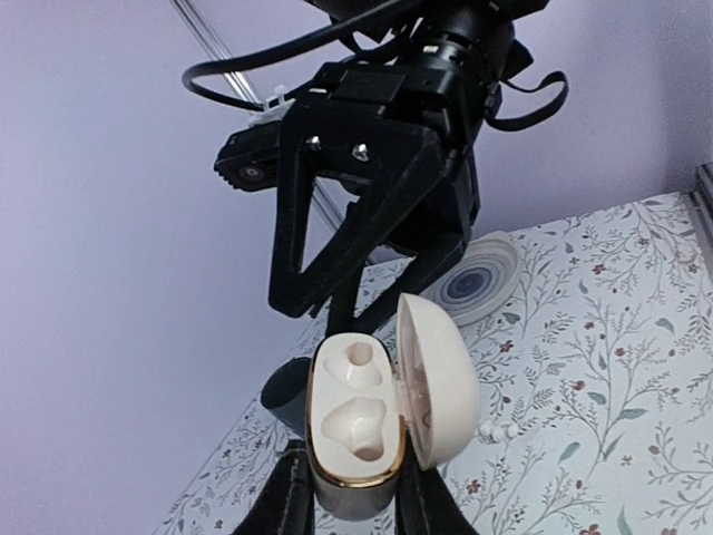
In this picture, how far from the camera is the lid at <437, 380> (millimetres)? 74
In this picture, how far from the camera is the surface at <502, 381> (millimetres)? 386
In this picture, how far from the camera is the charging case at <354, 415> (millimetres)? 82
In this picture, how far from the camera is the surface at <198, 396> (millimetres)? 588
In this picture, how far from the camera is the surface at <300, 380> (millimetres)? 514
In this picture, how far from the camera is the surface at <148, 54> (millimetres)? 608
